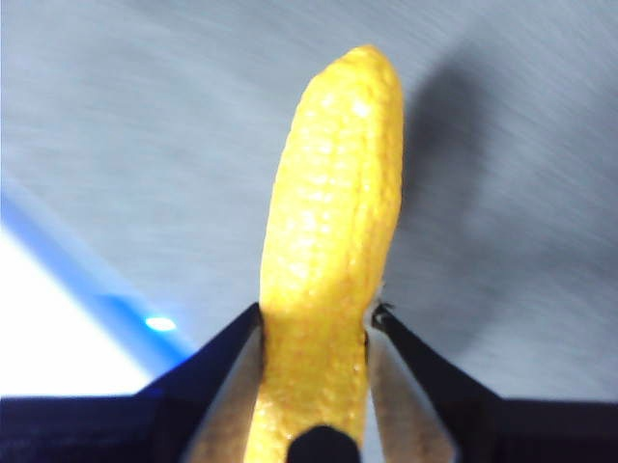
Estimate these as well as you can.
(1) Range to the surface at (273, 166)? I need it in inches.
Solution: Estimated at 7.8 in.
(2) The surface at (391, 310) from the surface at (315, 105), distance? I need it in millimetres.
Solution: Just about 104 mm.
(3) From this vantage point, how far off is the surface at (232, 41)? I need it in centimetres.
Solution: About 19.8 cm.
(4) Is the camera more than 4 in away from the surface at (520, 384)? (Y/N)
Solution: Y
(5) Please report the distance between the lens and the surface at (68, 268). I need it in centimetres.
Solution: Estimated at 23.7 cm.
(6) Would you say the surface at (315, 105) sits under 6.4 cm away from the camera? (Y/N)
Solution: N
